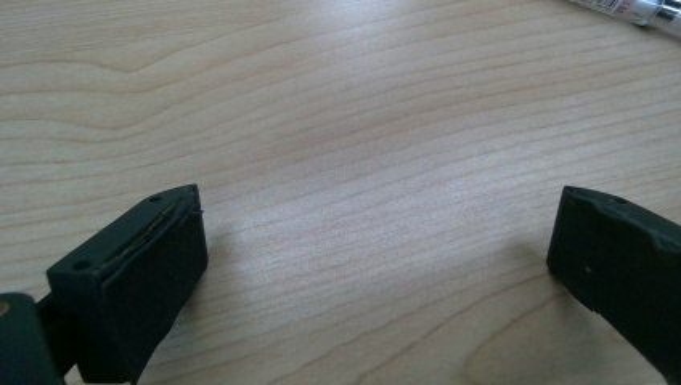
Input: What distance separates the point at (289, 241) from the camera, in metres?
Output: 0.096 m.
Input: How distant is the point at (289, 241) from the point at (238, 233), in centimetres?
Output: 1.5 cm.
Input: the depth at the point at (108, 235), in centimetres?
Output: 6.3 cm.
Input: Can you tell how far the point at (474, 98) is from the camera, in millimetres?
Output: 116 mm.
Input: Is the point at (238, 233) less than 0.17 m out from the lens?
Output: Yes.
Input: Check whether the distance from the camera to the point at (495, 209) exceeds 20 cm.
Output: No.
